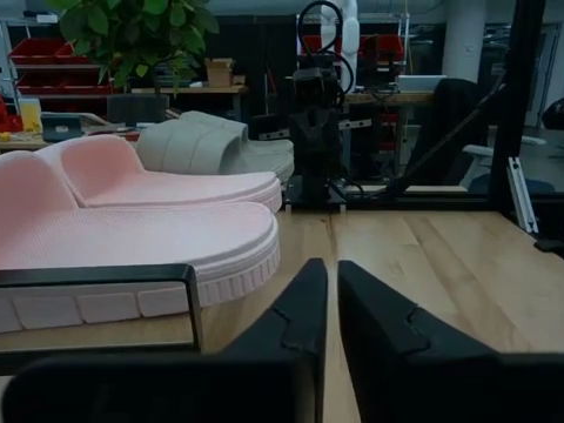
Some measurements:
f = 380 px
Prompt: how much do we shift the wrist sideways to center the fingers on the pink slide at (4, 221)
1) left by 156 millimeters
2) right by 156 millimeters
Response: 1

Prompt: what's the forward distance to the pink slide at (4, 221) from the fingertips along the tool axis
1) 150 millimeters
2) 560 millimeters
3) 78 millimeters
4) 290 millimeters
Response: 3

